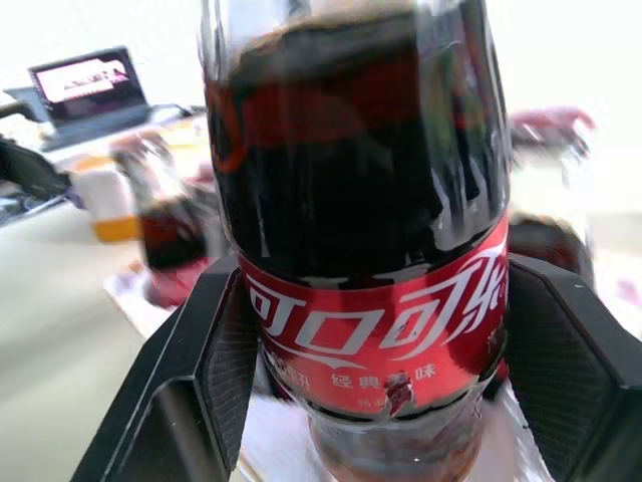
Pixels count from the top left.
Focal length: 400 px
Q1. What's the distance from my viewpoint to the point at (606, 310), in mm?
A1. around 62 mm

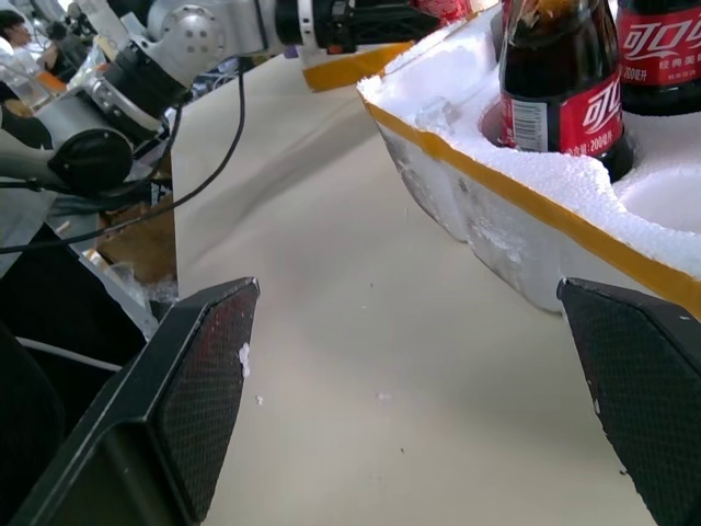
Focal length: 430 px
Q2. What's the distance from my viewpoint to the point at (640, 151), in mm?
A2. around 191 mm

